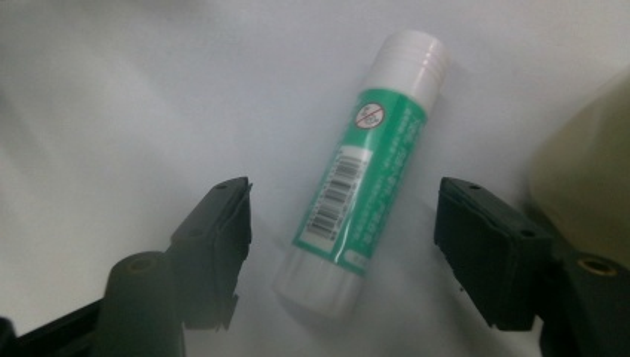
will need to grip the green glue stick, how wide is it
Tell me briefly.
The span of the green glue stick from edge to edge is 0.021 meters.
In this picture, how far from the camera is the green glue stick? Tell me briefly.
The depth of the green glue stick is 0.090 meters.
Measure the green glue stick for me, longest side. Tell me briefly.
At its longest, the green glue stick measures roughly 0.095 meters.
